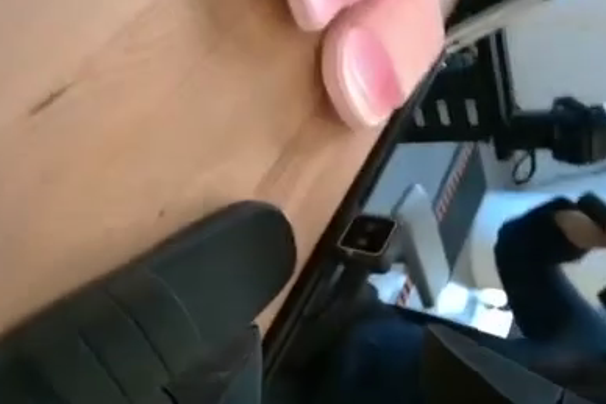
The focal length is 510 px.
State the lateral offset of the pale pink slide at (383, 42) with respect to the gripper tips.

Right 6.9 cm

How much more forward travel do the fingers need to be level with the pale pink slide at (383, 42)?

34.3 cm

In this wrist-cam shot, should you move up or down to point straight at the pale pink slide at (383, 42)?

Up

